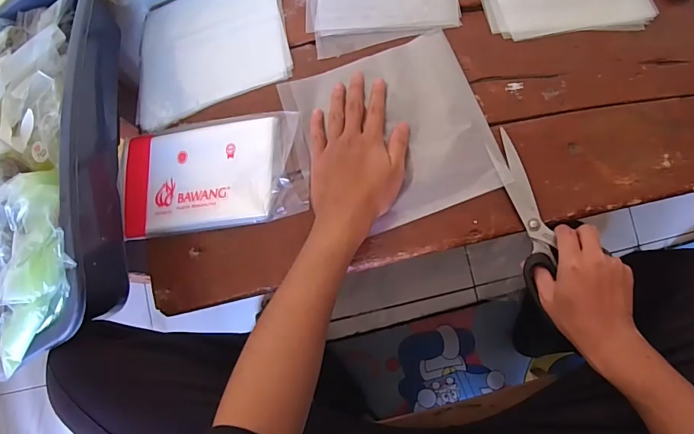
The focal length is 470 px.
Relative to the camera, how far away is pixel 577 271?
36.9 centimetres

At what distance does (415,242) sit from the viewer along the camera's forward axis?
47.1cm

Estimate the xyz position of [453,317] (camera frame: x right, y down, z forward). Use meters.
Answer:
(0.170, 0.161, 0.724)

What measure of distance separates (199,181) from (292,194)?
0.400ft

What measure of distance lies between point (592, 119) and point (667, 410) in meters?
0.319

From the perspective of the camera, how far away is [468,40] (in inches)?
19.71

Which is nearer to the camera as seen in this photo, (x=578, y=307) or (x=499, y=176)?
(x=578, y=307)

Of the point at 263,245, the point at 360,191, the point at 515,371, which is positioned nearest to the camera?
the point at 360,191

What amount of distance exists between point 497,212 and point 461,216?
1.48 inches

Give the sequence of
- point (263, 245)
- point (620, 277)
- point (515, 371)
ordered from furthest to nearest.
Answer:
point (515, 371)
point (263, 245)
point (620, 277)

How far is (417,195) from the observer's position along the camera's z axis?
47.7cm

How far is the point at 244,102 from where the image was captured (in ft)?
1.754

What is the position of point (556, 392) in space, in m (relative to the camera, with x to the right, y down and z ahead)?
(0.233, 0.199, 0.463)

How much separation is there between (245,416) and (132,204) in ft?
1.047

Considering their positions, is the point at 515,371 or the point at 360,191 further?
the point at 515,371

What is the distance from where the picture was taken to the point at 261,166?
20.00 inches

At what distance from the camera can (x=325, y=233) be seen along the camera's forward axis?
0.430m

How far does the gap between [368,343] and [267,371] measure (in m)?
0.411

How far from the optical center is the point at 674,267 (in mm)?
470

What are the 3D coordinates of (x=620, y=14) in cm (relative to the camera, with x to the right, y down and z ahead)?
(31.4, -26.2, 46.1)

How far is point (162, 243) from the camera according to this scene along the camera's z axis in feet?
1.720

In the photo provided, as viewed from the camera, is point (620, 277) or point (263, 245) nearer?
point (620, 277)

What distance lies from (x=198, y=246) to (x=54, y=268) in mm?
174
